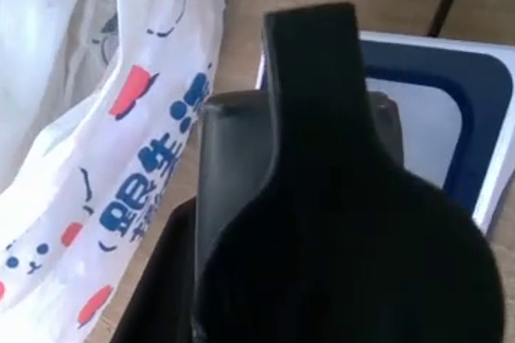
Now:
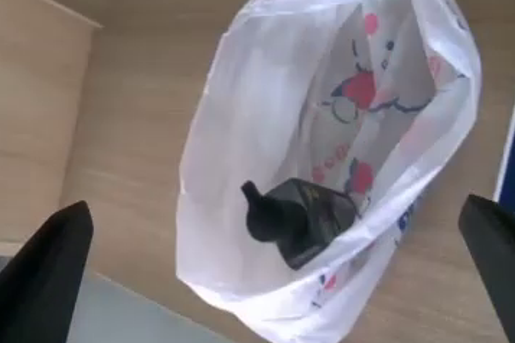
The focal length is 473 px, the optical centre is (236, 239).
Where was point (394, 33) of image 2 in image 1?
out of view
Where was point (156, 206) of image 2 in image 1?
out of view
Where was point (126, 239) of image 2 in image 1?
out of view
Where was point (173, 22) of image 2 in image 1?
out of view
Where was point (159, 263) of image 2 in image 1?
out of view
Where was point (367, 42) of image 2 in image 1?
out of view
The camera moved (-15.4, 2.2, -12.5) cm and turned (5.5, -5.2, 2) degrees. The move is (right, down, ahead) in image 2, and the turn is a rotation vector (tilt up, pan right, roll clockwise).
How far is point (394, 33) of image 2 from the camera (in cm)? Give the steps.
In image 1: out of view, so can't triangulate
Depth by eye ~ 39.7 cm
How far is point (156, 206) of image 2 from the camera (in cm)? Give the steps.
In image 1: out of view, so can't triangulate
Depth by eye ~ 57.3 cm
